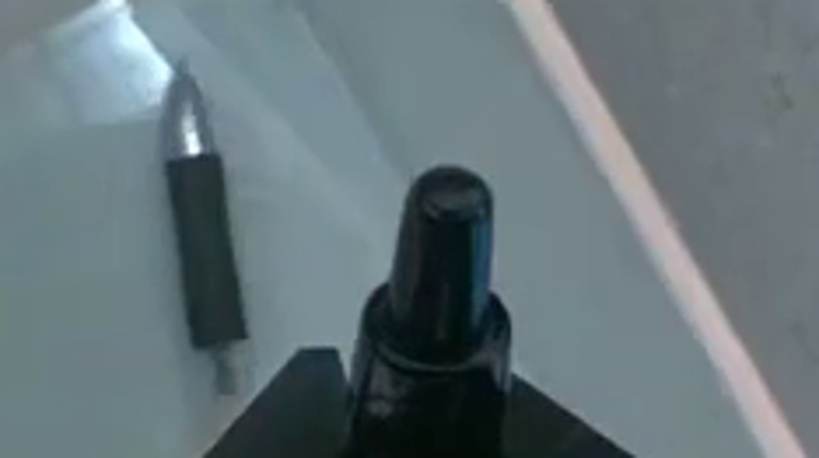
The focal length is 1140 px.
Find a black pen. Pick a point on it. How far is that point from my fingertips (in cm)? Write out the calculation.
Where the fingertips would meet: pixel (386, 383), depth ≈ 10.9 cm
Black pen: pixel (190, 152), depth ≈ 22.5 cm
Forward = object depth - fingertip depth = 22.5 - 10.9 = 11.6 cm
Right of the fingertips ≈ -2.7 cm
Down from the fingertips ≈ -2.6 cm
Straight-line distance = √(forward² + right² + down²) = √(11.6² + (-2.7)² + (-2.6)²) = 12.2 cm
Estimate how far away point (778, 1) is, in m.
1.197
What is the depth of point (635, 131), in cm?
116.2
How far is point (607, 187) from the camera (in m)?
0.164
